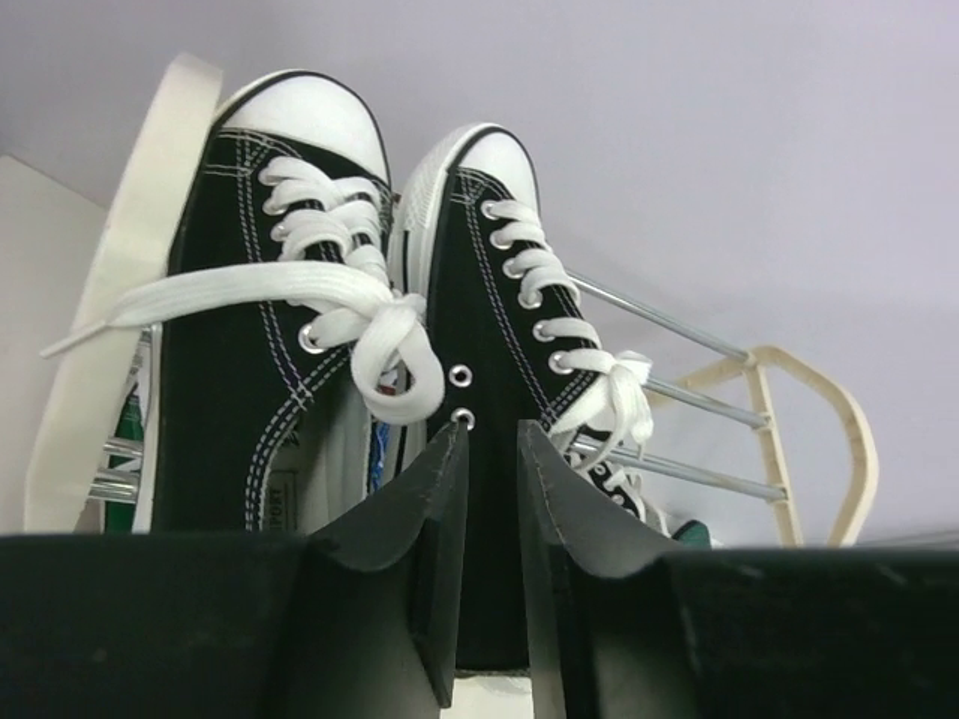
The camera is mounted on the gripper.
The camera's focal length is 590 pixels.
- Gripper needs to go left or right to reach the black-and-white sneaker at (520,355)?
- right
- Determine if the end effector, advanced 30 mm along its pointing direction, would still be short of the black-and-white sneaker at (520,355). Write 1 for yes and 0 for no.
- 1
